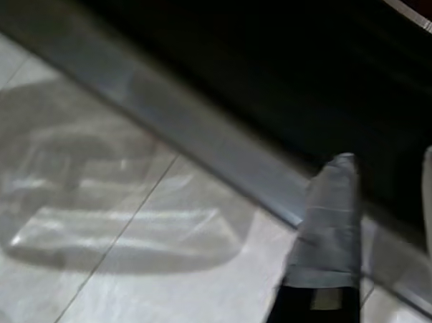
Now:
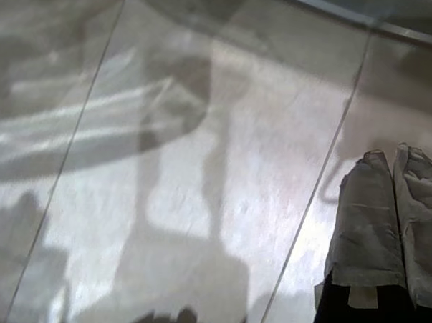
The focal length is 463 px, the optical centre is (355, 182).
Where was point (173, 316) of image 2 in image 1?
out of view
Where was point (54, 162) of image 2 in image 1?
[91, 260]
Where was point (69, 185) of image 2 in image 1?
[97, 286]
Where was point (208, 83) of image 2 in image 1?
[249, 223]
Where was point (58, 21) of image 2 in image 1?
[137, 133]
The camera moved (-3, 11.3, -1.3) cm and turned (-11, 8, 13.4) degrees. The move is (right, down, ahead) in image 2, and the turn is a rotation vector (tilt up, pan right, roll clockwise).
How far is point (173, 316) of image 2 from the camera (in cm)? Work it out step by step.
In image 1: out of view, so can't triangulate
Depth by eye ~ 61.8 cm
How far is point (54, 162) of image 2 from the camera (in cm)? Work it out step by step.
In image 1: (91, 260)
Lens distortion: too large to triangulate
Depth by eye ~ 62.5 cm
